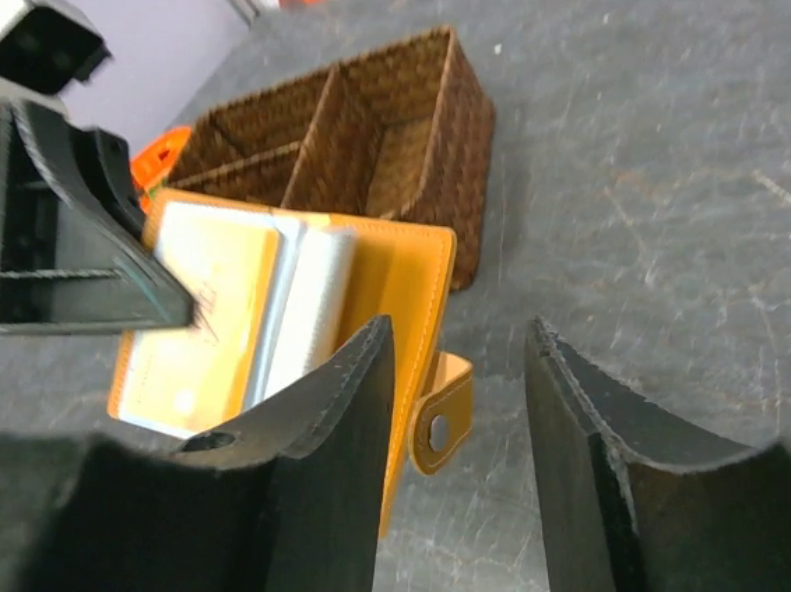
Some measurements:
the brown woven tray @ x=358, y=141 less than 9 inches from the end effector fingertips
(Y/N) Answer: N
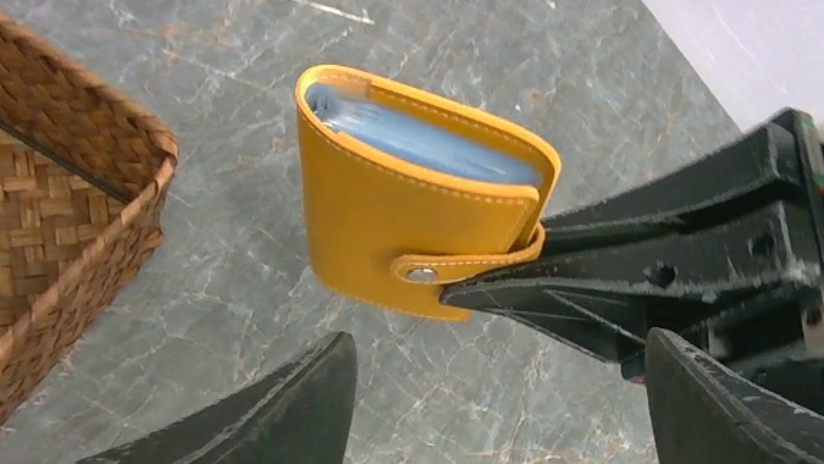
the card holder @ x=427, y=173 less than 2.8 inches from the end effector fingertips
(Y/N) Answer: Y
